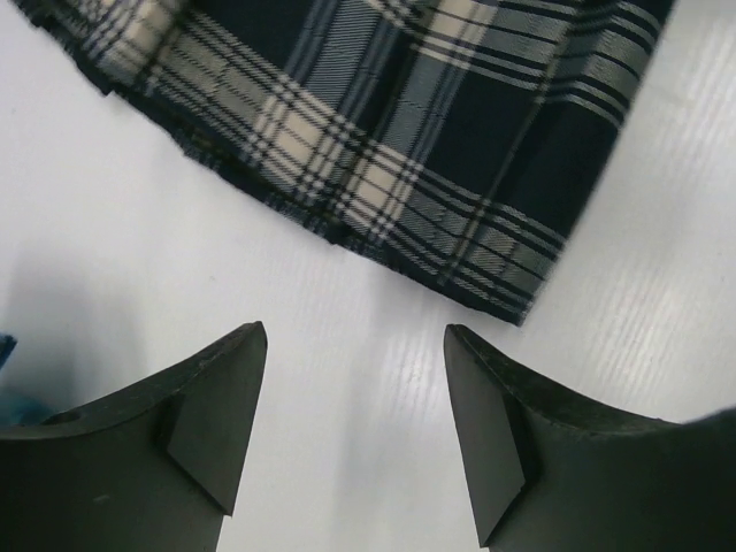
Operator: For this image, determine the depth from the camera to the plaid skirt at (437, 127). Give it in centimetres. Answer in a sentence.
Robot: The range from the camera to the plaid skirt at (437, 127) is 20.2 centimetres.
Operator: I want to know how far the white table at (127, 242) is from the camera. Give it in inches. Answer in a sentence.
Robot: The camera sees the white table at (127, 242) at a depth of 11.1 inches.
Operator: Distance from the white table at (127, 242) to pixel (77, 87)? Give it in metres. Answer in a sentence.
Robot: The actual distance between pixel (77, 87) and the white table at (127, 242) is close to 0.103 metres.
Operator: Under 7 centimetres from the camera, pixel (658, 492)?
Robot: yes
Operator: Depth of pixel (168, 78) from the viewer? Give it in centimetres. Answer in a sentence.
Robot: The distance between the lens and pixel (168, 78) is 22.5 centimetres.
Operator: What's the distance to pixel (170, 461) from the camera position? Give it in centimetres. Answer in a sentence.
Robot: The distance between the lens and pixel (170, 461) is 7.8 centimetres.
